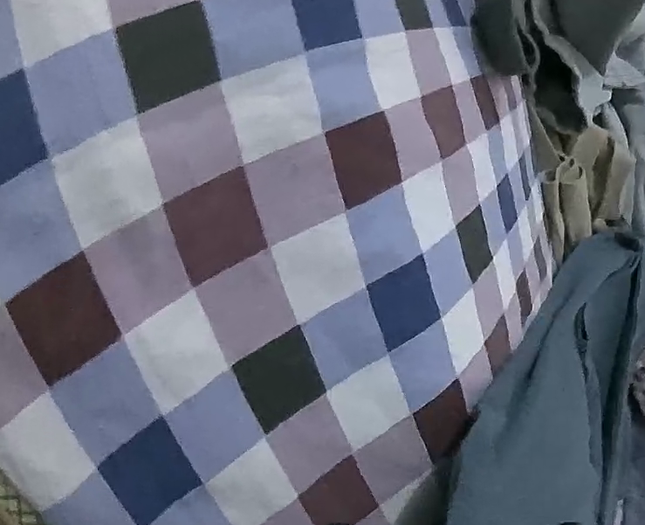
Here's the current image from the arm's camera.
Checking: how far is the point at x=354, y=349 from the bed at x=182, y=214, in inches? about 2.7 inches
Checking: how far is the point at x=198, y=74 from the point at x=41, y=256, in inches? about 2.3 inches
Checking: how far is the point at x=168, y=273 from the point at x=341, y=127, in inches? about 2.5 inches
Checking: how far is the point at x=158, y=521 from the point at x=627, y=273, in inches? about 15.7 inches
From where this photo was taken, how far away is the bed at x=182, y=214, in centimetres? about 13.8 centimetres
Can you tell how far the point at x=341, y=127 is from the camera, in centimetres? about 15.7 centimetres
